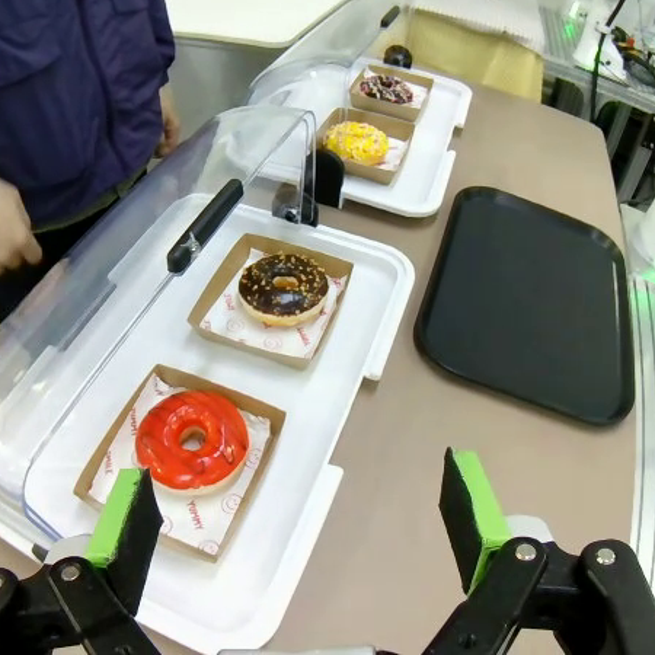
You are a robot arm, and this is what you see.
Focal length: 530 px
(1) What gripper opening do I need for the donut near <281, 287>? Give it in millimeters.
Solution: 91 mm
